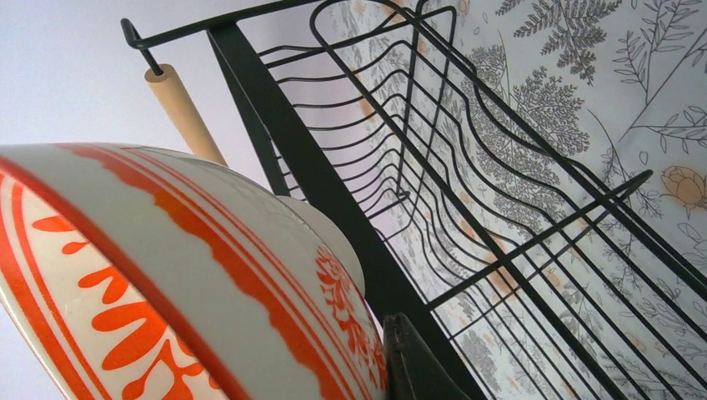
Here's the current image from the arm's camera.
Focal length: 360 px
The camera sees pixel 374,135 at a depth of 19.7 inches.
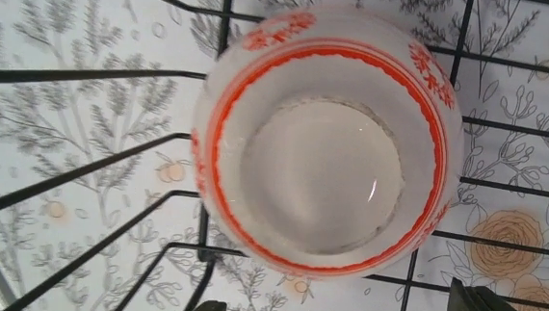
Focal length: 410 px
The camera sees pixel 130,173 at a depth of 8.8 inches.
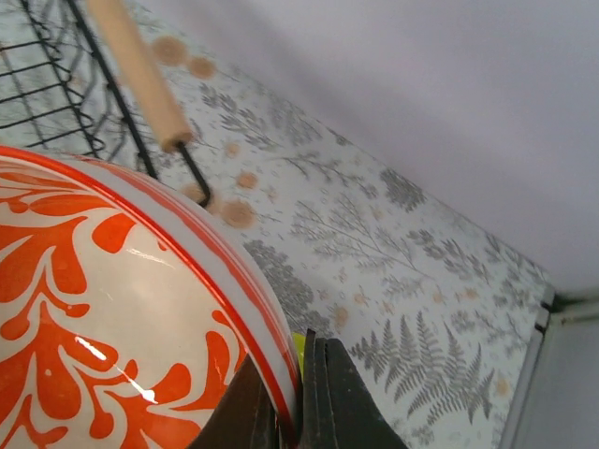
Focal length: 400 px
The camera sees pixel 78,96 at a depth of 15.4 inches.
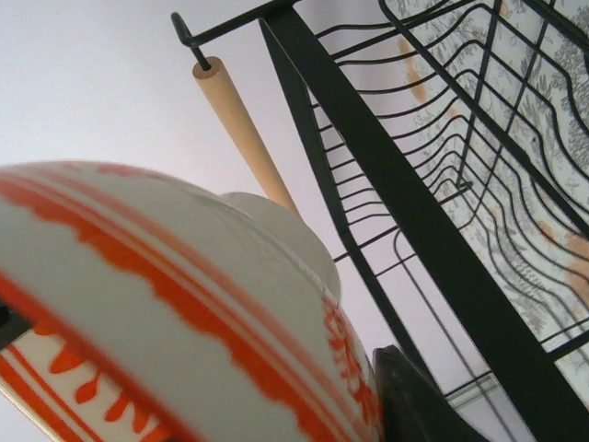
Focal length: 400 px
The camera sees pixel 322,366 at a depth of 2.4 inches.
